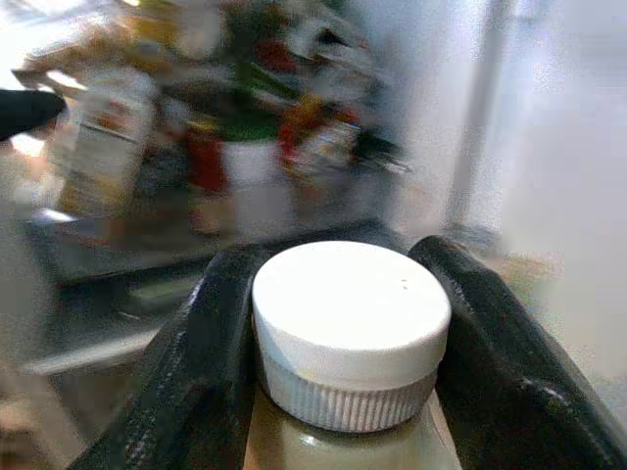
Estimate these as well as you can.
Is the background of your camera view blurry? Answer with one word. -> Yes
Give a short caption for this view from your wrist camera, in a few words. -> Gripper holding a white-lidded container
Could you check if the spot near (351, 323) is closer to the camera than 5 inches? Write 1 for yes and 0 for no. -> 1
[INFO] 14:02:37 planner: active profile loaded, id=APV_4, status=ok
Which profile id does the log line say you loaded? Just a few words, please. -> APV_4
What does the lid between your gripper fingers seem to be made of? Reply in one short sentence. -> It seems to be made of plastic.
